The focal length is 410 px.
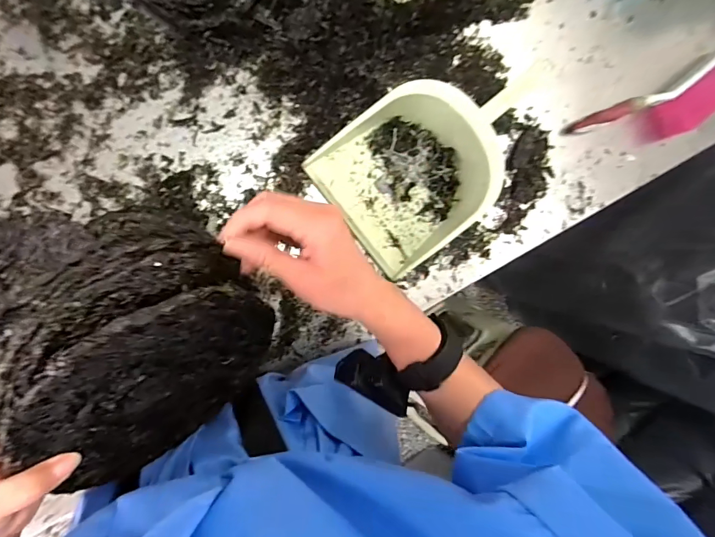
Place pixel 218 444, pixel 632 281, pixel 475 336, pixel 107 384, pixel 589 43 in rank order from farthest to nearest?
pixel 475 336 > pixel 632 281 > pixel 589 43 > pixel 218 444 > pixel 107 384

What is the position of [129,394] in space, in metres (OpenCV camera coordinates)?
(-0.160, 0.088, 0.275)

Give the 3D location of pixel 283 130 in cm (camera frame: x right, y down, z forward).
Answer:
(-11.2, -20.3, 60.0)

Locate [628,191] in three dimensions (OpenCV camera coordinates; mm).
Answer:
(452, -130, 734)

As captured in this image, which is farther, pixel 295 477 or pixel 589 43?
pixel 589 43

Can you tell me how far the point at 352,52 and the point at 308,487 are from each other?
0.579 meters

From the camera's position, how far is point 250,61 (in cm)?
58.6

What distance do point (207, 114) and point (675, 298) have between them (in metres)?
0.852

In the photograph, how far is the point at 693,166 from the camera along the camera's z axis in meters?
0.997

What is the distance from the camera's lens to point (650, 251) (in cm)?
82.1

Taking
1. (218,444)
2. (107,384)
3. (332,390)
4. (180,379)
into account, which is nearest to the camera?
(107,384)

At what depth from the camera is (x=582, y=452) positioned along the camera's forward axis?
0.294 m

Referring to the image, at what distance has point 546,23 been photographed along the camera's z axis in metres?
0.699

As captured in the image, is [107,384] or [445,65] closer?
[107,384]

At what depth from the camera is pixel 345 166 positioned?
0.618 meters

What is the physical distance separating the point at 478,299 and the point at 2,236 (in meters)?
1.282

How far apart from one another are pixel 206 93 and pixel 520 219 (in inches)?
20.49

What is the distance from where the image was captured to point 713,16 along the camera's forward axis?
0.820 metres

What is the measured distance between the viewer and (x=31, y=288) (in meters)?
0.226

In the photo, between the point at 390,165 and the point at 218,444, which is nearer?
the point at 218,444

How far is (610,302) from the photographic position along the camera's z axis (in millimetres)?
934

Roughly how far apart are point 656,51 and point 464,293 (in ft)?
2.713

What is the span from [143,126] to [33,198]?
174mm
